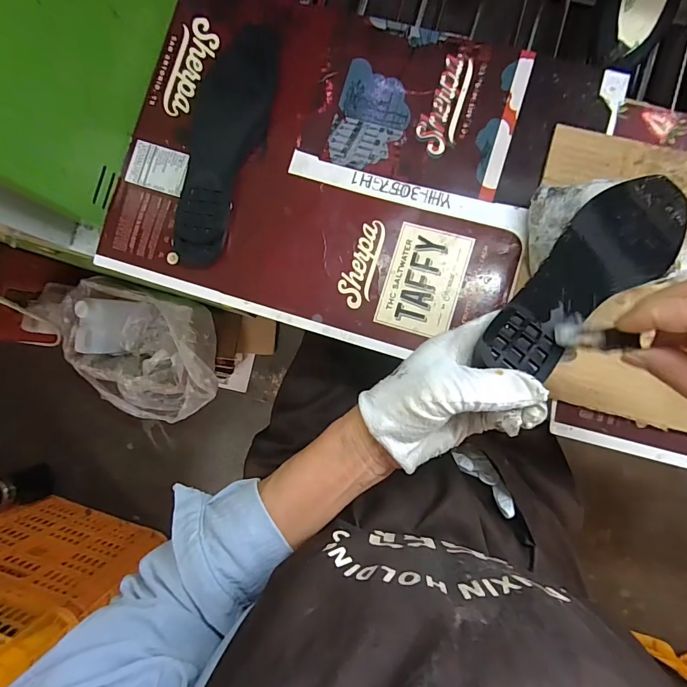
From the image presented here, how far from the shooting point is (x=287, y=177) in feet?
1.400

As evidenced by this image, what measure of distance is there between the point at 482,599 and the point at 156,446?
1.235 metres

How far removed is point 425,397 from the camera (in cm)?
24.9

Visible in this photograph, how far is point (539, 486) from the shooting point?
464mm

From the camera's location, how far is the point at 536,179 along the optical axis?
0.403 m

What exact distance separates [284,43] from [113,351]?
2.845 feet

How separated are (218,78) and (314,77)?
0.103 metres

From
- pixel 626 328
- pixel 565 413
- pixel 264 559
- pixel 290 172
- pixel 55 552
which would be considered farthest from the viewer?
pixel 55 552

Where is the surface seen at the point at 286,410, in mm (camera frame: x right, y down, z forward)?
(-74, 86, 534)

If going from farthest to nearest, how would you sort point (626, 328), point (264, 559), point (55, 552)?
point (55, 552) → point (264, 559) → point (626, 328)

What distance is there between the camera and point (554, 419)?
1.267 feet

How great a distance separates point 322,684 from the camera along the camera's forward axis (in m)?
0.161

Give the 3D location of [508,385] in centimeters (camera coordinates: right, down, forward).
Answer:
(9.8, 2.5, 24.7)

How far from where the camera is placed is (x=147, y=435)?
1239 mm

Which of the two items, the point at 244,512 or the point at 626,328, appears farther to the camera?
the point at 244,512

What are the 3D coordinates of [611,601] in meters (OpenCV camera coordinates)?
(0.742, 0.715, 1.149)

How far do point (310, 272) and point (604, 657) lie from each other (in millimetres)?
351

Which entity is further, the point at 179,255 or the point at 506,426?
the point at 179,255

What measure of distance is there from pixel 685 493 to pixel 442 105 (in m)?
1.304

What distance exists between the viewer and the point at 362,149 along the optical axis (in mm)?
426

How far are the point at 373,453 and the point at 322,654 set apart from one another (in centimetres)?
12.4

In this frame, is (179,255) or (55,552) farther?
(55,552)

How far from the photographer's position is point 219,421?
1.238 m
